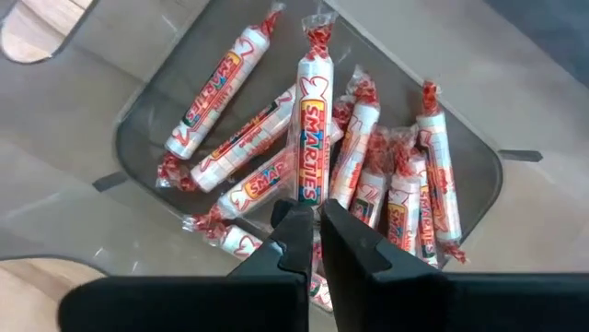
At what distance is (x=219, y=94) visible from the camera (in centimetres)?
12.7

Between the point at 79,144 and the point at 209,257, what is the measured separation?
0.080m

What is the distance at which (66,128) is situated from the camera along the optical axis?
136mm

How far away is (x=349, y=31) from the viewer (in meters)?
0.142

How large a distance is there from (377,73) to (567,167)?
0.121 metres

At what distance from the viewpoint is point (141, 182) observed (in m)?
0.142

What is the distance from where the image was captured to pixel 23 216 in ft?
0.453

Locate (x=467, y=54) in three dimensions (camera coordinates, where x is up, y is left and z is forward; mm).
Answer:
(55, -88, 149)

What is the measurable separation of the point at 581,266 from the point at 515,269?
41mm

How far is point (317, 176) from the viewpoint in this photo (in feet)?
0.339

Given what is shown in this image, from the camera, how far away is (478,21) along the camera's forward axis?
0.148 metres

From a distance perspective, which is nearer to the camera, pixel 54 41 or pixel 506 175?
pixel 54 41

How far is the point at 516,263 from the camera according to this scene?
0.167 meters

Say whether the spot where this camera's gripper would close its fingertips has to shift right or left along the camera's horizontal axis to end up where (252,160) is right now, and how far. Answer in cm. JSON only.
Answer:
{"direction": "left", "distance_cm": 2.9}

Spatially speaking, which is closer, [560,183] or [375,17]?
[375,17]

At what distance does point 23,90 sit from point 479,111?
216 millimetres

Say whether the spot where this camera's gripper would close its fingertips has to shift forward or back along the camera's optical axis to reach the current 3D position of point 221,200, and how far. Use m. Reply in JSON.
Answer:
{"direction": "forward", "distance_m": 0.019}

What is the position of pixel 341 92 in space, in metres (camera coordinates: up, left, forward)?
(0.034, -0.023, 0.143)

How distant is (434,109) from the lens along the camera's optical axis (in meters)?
0.136

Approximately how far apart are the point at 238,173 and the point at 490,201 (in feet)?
0.433

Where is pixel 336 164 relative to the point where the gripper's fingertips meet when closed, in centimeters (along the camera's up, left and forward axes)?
(1.8, -0.9, 2.6)

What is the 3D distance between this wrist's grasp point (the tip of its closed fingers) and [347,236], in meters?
0.033

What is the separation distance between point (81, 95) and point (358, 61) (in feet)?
0.422

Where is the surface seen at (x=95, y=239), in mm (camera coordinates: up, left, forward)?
(-36, 95, 143)

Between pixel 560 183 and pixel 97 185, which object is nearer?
pixel 97 185
